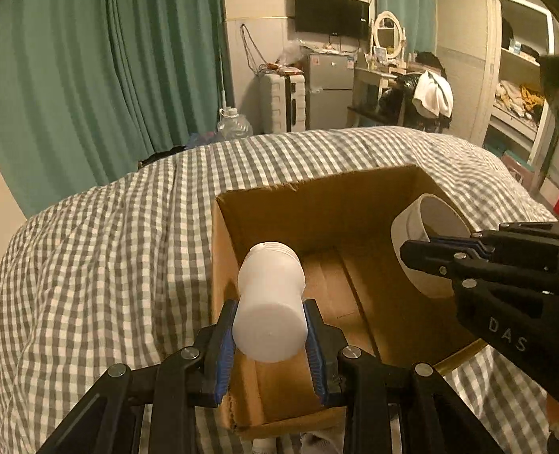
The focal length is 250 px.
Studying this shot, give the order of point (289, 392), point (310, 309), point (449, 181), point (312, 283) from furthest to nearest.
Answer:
point (449, 181) > point (312, 283) > point (289, 392) > point (310, 309)

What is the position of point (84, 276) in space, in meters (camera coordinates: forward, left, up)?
(0.230, 0.243, -0.058)

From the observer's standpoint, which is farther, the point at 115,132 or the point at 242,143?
the point at 115,132

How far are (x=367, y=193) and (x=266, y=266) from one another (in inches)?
6.57

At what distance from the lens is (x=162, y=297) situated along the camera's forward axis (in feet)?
0.800

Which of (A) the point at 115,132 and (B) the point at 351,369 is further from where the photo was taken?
(A) the point at 115,132

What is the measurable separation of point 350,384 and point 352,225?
0.737ft

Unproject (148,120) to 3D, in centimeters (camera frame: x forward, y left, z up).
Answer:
(174.4, 111.0, 93.7)

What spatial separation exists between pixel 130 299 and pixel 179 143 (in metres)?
2.083

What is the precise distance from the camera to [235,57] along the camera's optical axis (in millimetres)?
1687

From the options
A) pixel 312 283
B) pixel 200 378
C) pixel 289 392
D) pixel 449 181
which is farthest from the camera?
pixel 449 181

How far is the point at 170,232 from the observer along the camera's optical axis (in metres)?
0.310

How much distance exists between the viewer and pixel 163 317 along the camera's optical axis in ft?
0.745

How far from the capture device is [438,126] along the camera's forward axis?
1.161 m

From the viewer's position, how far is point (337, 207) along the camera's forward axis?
0.808 feet

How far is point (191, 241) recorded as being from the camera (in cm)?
30.3

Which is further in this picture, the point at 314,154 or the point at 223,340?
the point at 314,154

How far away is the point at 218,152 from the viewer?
458 mm

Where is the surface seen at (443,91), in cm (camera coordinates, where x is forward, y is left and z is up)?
(100.3, -94.1, 79.0)

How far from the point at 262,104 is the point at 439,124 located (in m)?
1.355

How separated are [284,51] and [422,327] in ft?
7.338

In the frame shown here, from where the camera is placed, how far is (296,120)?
178.7 centimetres

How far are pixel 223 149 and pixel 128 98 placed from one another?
1752 mm
